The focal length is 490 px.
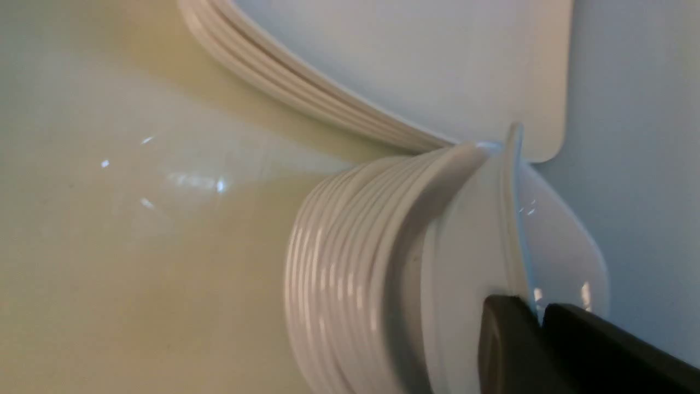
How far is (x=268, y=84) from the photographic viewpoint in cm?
22.3

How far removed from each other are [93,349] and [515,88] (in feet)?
0.83

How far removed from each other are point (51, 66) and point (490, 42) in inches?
8.65

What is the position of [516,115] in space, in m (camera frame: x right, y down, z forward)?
(0.096, -0.051, 0.289)

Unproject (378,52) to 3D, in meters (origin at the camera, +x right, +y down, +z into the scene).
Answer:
(0.013, -0.073, 0.241)

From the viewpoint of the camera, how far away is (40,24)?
0.20 meters

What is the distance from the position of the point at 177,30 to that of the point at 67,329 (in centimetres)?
13.9

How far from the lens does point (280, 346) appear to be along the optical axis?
9.74 inches

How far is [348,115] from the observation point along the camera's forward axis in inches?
9.18

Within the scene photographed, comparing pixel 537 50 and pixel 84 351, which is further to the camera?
pixel 537 50

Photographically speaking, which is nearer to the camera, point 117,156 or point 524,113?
point 117,156

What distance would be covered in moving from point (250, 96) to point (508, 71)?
150 mm

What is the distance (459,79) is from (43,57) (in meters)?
0.20

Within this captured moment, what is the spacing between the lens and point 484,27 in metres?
0.28

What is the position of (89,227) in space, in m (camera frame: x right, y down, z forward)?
(-0.108, 0.010, 0.205)

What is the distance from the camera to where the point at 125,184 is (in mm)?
214

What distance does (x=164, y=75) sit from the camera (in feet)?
0.74

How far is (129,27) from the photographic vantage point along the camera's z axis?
0.22 meters

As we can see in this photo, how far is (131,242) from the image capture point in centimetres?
21.4

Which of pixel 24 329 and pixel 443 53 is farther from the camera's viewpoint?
pixel 443 53

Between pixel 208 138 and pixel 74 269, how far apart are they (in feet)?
0.26
